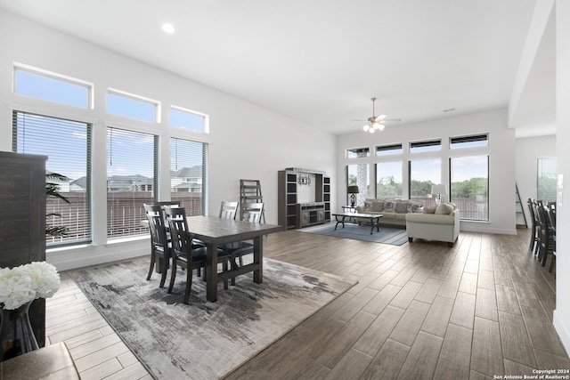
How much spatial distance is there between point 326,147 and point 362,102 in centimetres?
299

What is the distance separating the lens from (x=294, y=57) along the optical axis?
4.00 meters

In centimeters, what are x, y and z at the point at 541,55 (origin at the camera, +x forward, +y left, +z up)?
(290, -304, 159)

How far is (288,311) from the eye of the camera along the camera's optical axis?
226 centimetres

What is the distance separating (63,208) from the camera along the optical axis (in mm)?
3467

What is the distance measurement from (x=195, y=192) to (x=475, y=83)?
599cm

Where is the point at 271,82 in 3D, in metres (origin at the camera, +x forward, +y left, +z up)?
(4.95, 0.28, 2.17)

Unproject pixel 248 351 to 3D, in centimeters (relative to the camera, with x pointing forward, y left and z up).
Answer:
(171, 25, -113)

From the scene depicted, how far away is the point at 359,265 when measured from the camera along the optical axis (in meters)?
3.60

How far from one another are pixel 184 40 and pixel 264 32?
117 cm

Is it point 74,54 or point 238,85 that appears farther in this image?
point 238,85

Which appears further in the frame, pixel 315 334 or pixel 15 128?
pixel 15 128

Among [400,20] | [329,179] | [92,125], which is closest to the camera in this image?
[400,20]

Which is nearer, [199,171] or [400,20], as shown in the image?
[400,20]

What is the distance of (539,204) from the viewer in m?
3.64

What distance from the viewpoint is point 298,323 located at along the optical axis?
2062mm

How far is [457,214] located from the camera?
5.36 meters

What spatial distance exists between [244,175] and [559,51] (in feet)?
16.9

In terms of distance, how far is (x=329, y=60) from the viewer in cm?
411

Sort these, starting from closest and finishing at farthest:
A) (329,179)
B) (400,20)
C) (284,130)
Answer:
(400,20)
(284,130)
(329,179)

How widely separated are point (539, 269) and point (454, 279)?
1.52 metres

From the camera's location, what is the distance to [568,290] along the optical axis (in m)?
1.74

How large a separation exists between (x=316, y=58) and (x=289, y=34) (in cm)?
79
